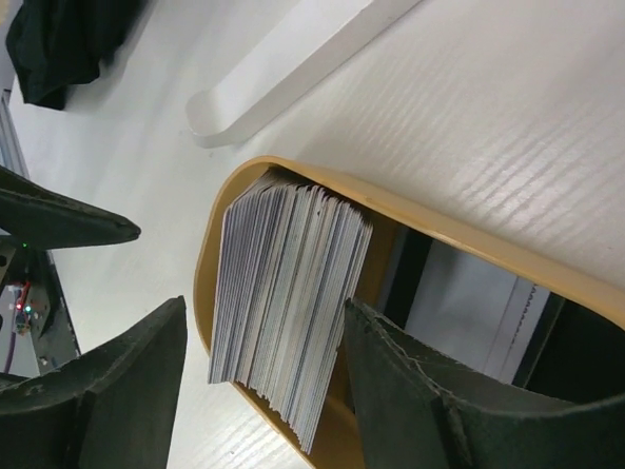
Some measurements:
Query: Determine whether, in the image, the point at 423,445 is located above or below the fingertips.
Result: Below.
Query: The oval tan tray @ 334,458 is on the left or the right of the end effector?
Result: Right.
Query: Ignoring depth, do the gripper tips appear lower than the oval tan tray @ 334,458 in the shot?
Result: No.
